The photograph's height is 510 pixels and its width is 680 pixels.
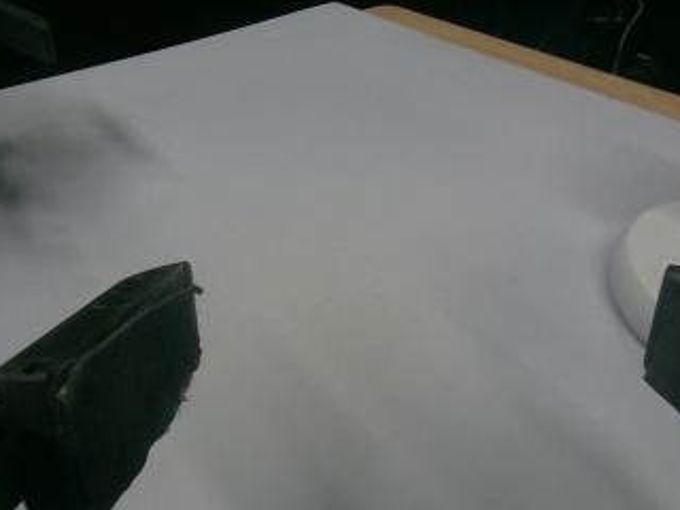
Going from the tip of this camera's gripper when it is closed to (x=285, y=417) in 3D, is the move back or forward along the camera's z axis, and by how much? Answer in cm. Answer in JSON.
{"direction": "forward", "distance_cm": 8.9}

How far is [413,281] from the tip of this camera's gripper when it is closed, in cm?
14.3

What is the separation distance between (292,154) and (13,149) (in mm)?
219

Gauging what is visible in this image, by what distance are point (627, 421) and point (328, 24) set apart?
52.8 centimetres

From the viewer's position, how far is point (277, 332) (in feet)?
0.767

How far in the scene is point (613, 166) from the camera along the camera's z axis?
31.9cm

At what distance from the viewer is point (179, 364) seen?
81mm

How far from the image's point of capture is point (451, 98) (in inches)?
16.01

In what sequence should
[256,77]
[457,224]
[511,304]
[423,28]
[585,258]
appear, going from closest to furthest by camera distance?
[511,304], [585,258], [457,224], [256,77], [423,28]

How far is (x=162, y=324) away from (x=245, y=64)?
457 millimetres

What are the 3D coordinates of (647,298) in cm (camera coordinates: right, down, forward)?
(14.0, 2.0, 20.0)

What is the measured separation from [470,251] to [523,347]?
0.069 metres

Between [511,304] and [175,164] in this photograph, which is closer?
[511,304]

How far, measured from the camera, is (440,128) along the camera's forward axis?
14.53 inches

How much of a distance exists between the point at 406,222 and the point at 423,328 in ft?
0.270

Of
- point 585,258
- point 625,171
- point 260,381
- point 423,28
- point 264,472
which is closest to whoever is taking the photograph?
point 264,472

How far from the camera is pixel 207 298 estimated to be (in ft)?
0.831

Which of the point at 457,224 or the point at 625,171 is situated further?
the point at 625,171

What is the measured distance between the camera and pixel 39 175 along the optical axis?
1.147 ft

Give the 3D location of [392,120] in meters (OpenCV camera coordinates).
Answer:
(0.044, -0.113, 0.384)

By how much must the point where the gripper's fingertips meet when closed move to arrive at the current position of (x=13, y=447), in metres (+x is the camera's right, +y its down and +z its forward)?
(-0.057, 0.017, -0.052)

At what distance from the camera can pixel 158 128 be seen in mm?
392

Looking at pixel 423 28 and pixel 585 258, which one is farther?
pixel 423 28

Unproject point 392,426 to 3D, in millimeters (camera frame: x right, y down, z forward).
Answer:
(22, 72, 194)

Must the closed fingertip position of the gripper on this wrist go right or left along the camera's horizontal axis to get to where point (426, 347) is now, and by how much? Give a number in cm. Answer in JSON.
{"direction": "right", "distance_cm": 2.5}

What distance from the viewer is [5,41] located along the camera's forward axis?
11.68 inches

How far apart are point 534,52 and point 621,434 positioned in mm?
469
